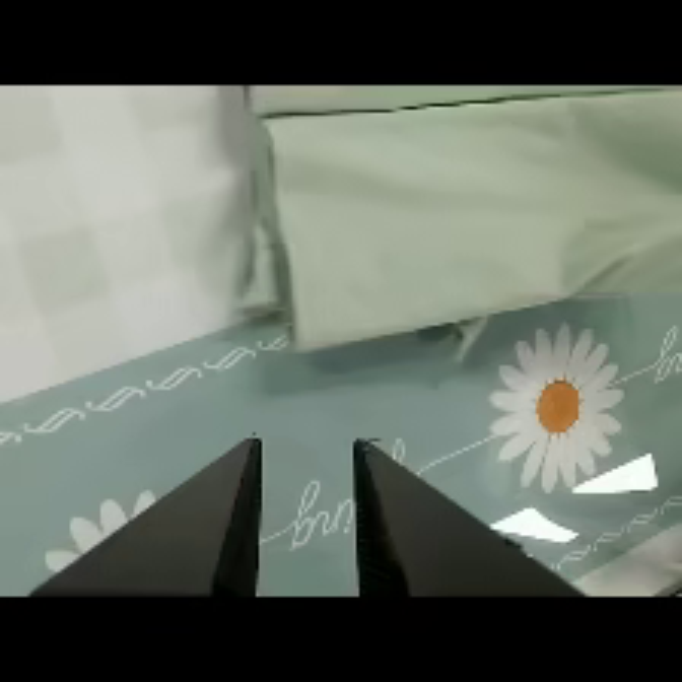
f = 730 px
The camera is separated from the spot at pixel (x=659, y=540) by 57.9 centimetres.
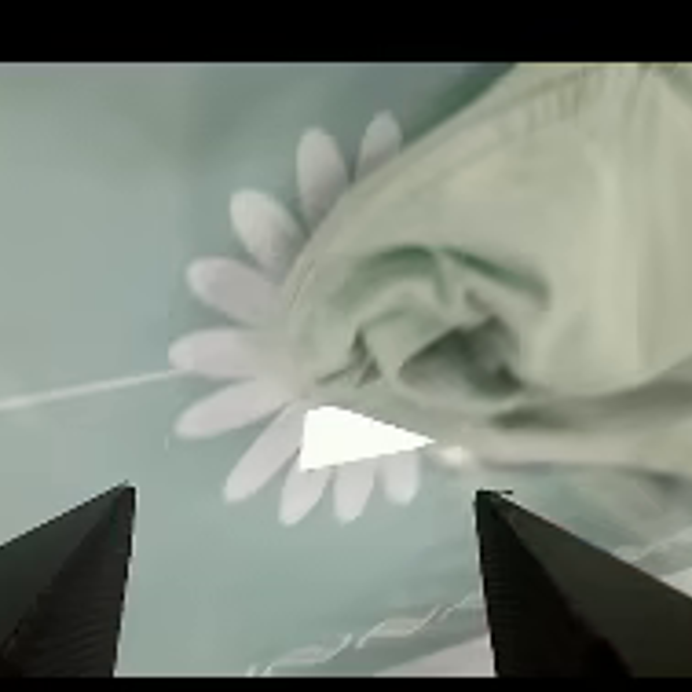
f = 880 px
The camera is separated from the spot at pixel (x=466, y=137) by 24.1 centimetres.
